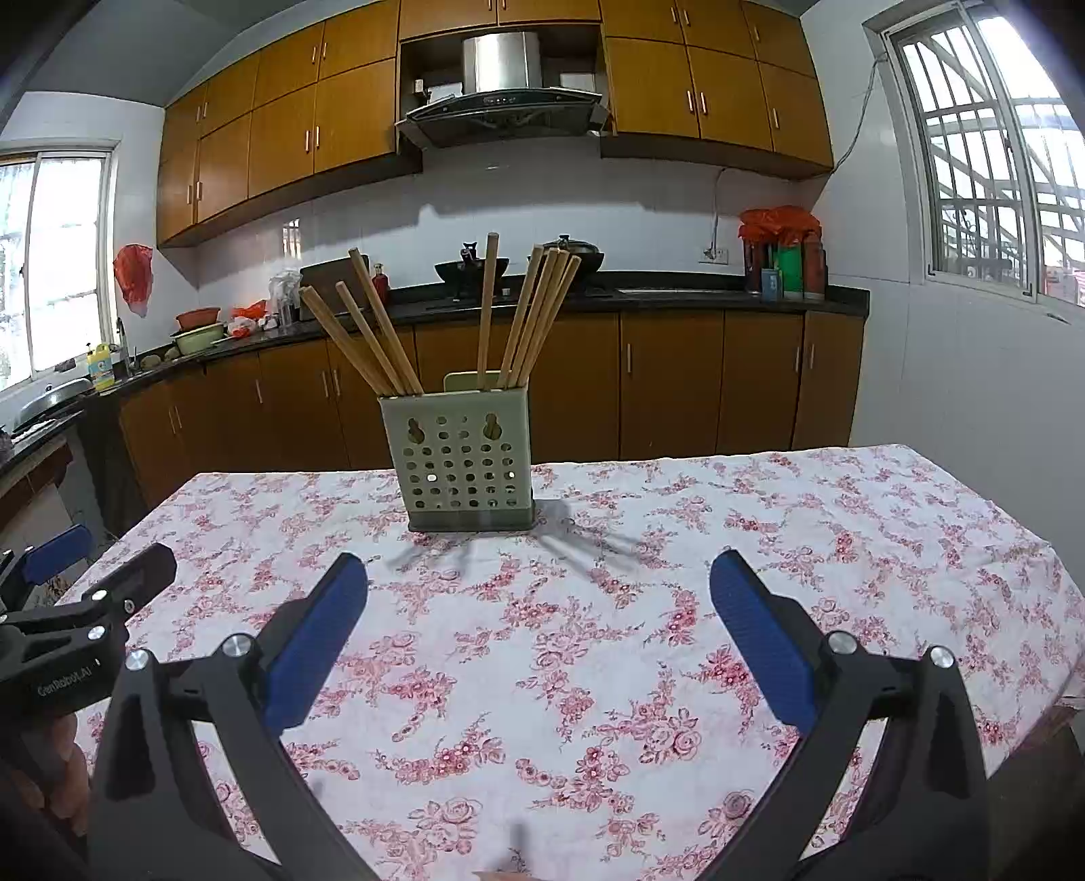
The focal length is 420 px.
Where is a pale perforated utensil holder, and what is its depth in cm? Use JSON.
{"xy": [461, 442], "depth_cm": 37.1}
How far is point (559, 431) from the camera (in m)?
1.640
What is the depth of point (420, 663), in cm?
25.4
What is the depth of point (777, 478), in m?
0.473
